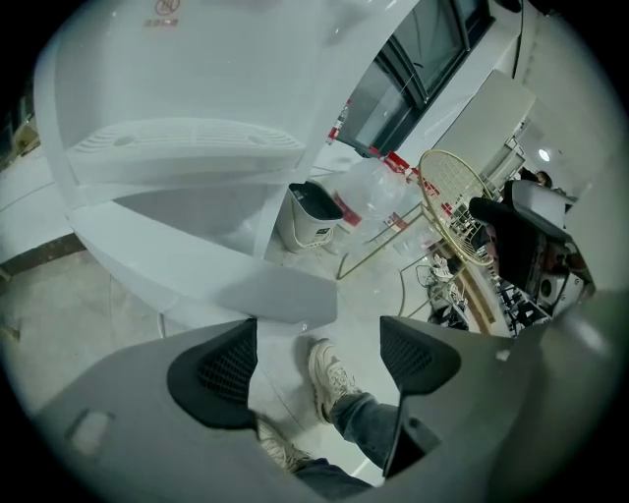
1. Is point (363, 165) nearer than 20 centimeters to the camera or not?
No.
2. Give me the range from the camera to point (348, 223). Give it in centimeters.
The camera is 62.3 centimeters from point (348, 223).
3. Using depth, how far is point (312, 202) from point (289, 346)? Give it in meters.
roughly 0.575 meters
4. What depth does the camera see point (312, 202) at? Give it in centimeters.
Roughly 65.8 centimeters from the viewpoint.
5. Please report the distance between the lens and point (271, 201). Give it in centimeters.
Roughly 26.7 centimeters.
